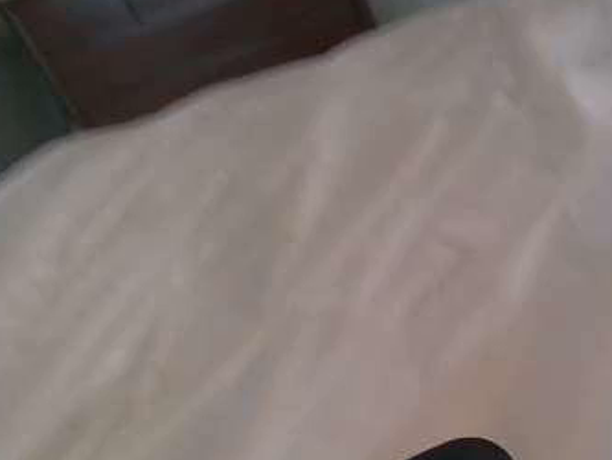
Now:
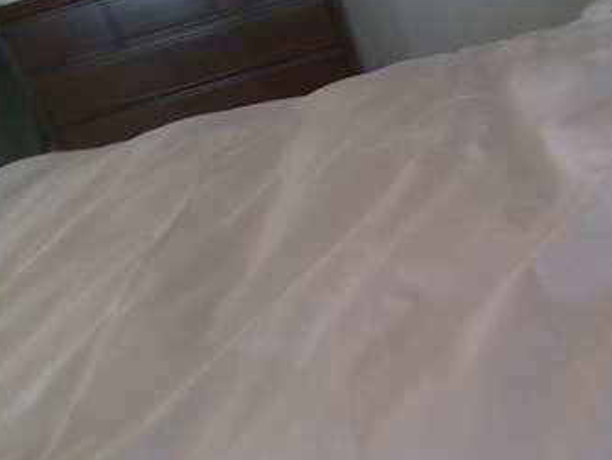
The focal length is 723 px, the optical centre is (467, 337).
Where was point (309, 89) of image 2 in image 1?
[324, 48]
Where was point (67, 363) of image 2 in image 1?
[142, 329]
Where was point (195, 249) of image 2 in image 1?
[244, 216]
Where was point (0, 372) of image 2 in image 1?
[83, 342]
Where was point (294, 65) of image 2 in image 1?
[308, 26]
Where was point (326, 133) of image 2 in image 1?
[353, 94]
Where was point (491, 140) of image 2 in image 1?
[515, 90]
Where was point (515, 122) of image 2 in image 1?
[537, 69]
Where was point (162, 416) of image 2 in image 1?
[238, 370]
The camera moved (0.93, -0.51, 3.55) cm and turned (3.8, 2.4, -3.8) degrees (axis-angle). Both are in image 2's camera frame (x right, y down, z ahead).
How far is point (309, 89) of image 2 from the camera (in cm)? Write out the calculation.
Same point in image 1: (324, 48)
Lens distortion: small
Corrected for the turn = (324, 48) rotated by (-3.8, -2.4, 3.8) degrees = (314, 90)
Shift in x = 314 - 309 = 5 px, too small to triangulate
Depth by eye ≈ 253.1 cm
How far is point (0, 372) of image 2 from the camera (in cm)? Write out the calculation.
Same point in image 1: (83, 342)
Lens distortion: small
Corrected for the turn = (83, 342) rotated by (-3.8, -2.4, 3.8) degrees = (42, 364)
Shift in x = 42 - 0 = 42 px
Pixels from centre = 42 - 467 = -425 px
Depth = (focal length * move right - pixels from centre * move ahead) / shift = (723 * 0.93 - (-425) * 3.55) / 42 = (672.39 - (-1508.75)) / 42 = 2181.14 / 42 = 51.9 cm
